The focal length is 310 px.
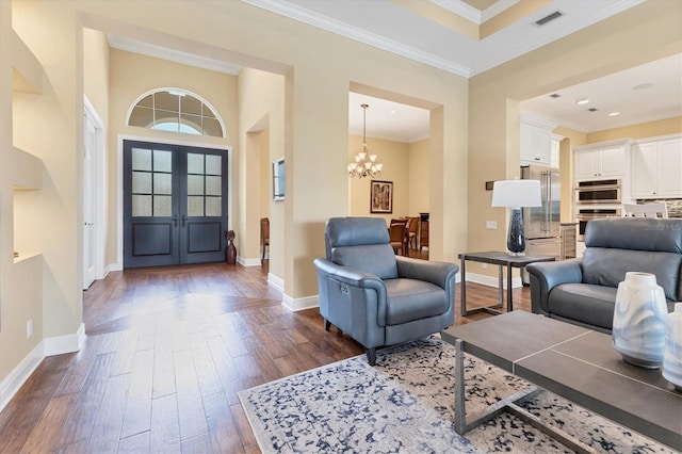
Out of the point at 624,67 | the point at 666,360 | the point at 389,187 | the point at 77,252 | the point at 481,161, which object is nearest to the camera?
the point at 666,360

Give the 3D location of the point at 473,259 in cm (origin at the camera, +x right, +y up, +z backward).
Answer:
(139, -34, -330)

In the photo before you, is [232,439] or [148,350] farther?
[148,350]

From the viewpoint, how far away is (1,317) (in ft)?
5.65

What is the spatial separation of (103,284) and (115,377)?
327cm

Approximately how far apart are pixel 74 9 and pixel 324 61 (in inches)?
86.5

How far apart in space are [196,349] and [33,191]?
5.41 feet

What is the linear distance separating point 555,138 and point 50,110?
25.9ft

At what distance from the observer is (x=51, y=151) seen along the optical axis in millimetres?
2312

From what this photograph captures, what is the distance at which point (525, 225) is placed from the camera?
457 cm

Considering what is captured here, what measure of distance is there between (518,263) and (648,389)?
194cm

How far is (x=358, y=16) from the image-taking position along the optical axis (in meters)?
3.44

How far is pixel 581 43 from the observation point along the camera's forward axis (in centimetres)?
355

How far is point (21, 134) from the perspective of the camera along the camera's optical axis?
7.30 feet

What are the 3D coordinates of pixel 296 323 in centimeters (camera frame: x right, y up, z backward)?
(-43, -95, -307)

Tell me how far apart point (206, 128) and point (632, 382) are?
7.06m

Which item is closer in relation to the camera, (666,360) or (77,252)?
(666,360)

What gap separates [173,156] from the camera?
613 cm

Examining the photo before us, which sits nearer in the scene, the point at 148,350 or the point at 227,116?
the point at 148,350

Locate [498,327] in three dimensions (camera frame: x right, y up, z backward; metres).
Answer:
(0.85, -0.54, -1.70)

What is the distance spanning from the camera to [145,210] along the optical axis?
5957 mm

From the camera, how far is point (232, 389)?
6.30 ft

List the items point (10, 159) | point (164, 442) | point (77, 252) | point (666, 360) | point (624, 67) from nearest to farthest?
point (666, 360) < point (164, 442) < point (10, 159) < point (77, 252) < point (624, 67)
